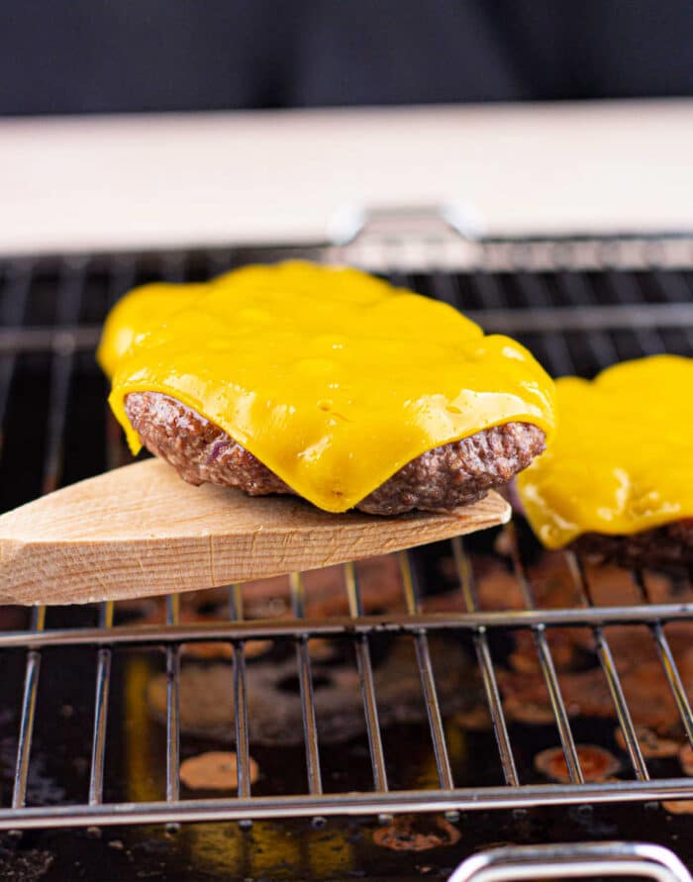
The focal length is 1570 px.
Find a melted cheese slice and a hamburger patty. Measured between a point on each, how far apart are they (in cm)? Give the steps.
Melted cheese slice: pixel (321, 373), depth ≈ 37.2 cm
Hamburger patty: pixel (392, 496), depth ≈ 37.7 cm
Difference across the image ≈ 3.4 cm
Depth difference = 37.7 - 37.2 = 0.5 cm
Distance = sqrt(difference across the image^2 + depth difference^2) = sqrt(3.4^2 + 0.5^2) = 3.4 cm
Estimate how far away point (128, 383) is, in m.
0.392
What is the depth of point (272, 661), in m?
0.441
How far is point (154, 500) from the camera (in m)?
0.399
